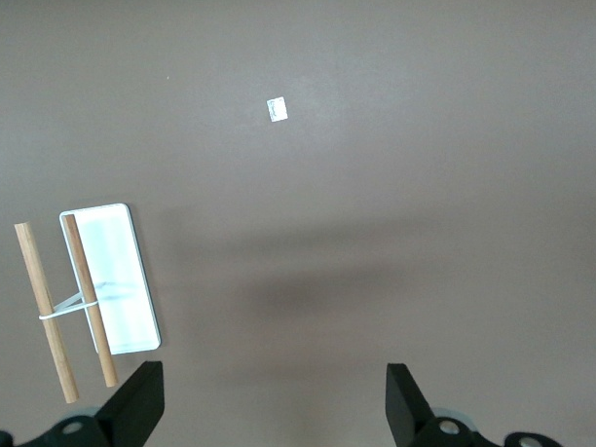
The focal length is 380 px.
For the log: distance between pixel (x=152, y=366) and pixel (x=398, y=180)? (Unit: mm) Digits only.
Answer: 470
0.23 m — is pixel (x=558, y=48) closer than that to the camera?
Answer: nope
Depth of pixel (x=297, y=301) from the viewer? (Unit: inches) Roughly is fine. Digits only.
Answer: 23
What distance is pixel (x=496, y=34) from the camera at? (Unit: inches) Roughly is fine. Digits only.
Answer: 20
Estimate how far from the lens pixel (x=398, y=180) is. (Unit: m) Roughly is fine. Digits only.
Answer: 0.55
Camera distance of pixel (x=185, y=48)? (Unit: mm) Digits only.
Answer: 528
